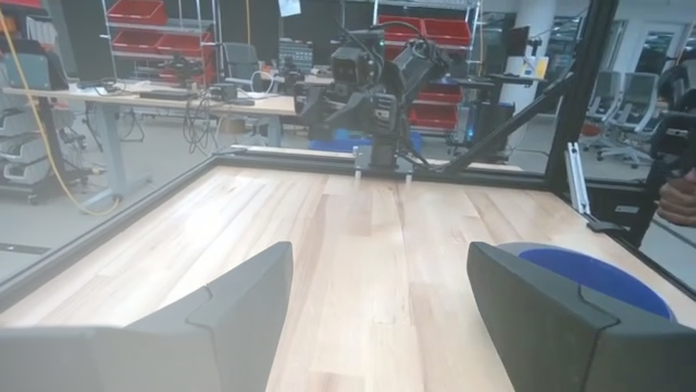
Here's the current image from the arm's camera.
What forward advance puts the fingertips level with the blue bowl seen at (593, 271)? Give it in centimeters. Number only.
21.1

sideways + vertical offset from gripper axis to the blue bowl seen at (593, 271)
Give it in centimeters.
23.4 to the right / 13.3 down

